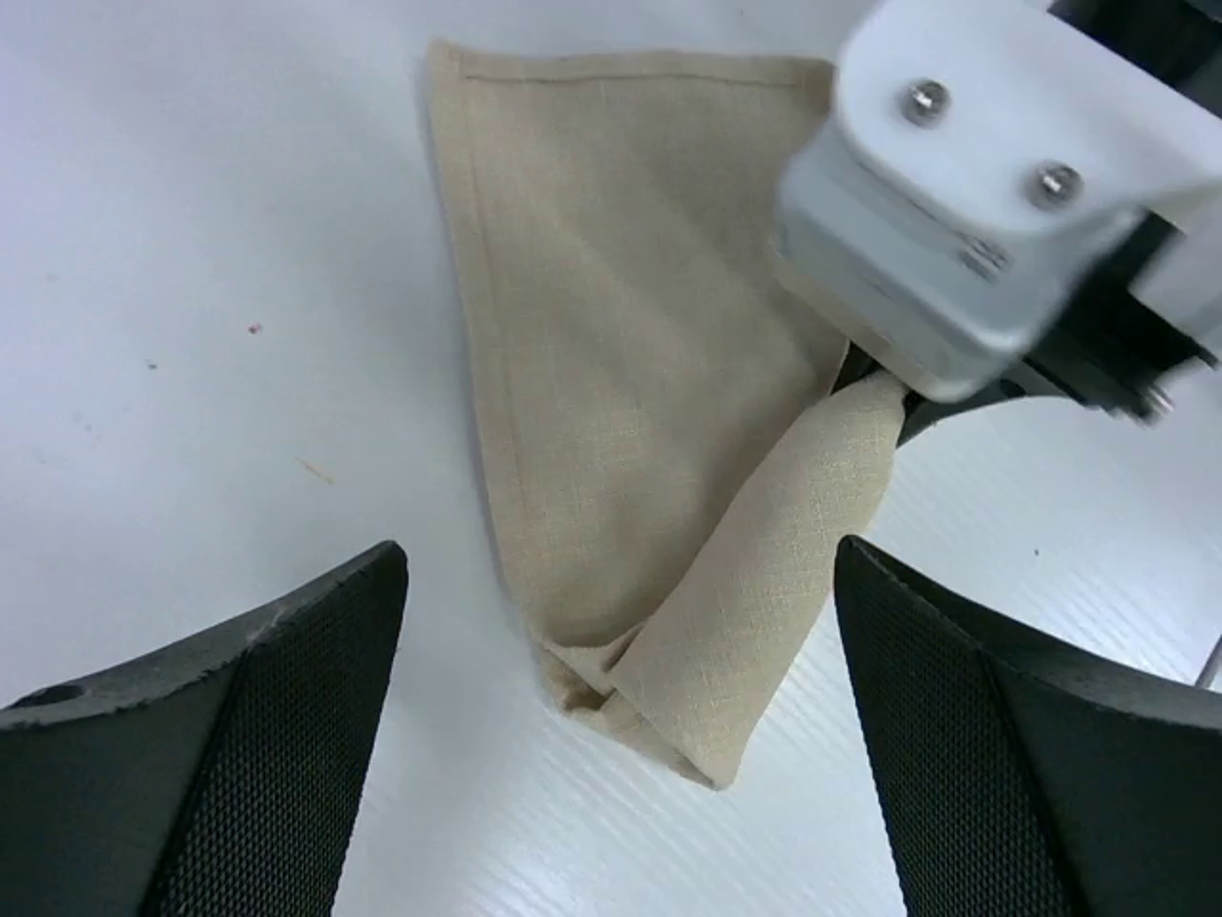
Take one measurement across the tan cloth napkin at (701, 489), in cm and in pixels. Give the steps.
Actual size ≈ 23.9 cm
Opposite edges: (635, 53), (742, 752)
Size in pixels = √((742 - 635)² + (752 - 53)²) = 707 px
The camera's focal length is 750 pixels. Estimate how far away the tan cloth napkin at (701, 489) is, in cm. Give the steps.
Distance = focal length × actual size / size in pixels = 750 × 23.9 / 707 = 25.4 cm
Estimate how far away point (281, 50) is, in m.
0.23
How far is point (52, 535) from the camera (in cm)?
19.8
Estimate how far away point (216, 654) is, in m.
0.09
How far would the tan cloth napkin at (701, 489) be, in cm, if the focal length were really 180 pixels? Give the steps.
Distance = focal length × actual size / size in pixels = 180 × 23.9 / 707 = 6.1 cm
